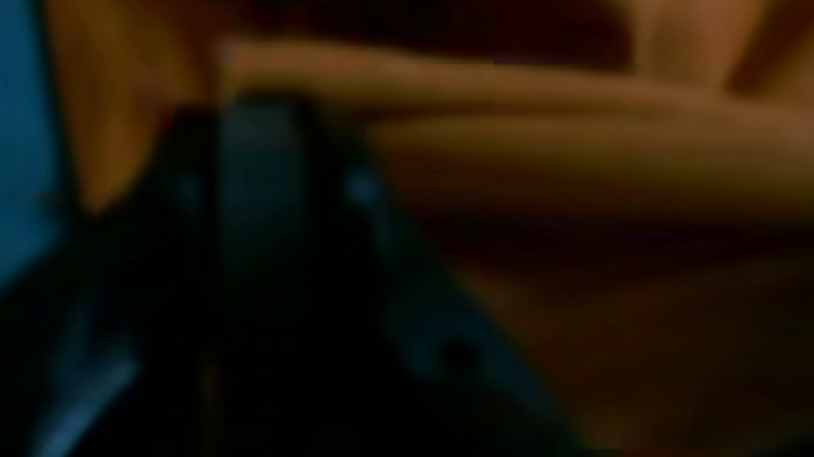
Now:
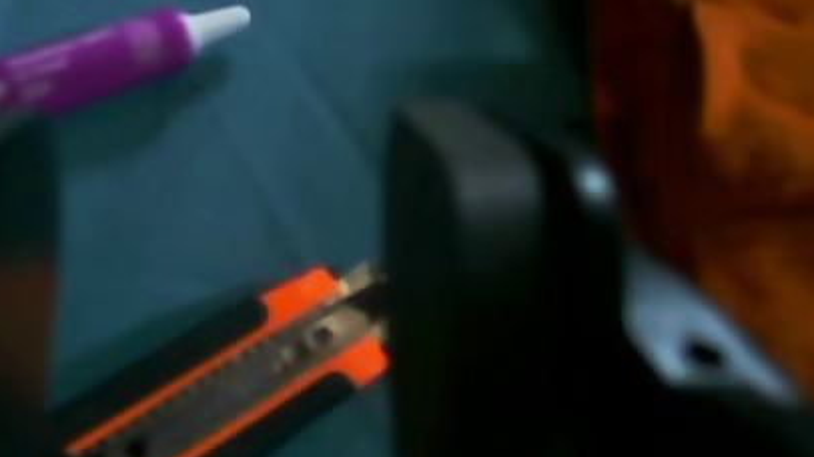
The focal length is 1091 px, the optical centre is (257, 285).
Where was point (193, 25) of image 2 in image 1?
out of view
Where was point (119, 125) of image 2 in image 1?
out of view
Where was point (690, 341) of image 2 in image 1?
on the gripper
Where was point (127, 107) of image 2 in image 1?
out of view
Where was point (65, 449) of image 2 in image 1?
out of view
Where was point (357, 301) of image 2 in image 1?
out of view
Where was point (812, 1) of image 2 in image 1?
out of view
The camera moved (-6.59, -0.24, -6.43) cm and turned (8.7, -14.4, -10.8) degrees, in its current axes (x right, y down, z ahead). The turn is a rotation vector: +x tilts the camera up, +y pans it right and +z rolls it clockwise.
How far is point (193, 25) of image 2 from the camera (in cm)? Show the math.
Same point in image 1: out of view, so can't triangulate
Depth ≈ 27.0 cm
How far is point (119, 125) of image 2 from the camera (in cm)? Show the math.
Same point in image 1: out of view, so can't triangulate
Depth ≈ 27.3 cm
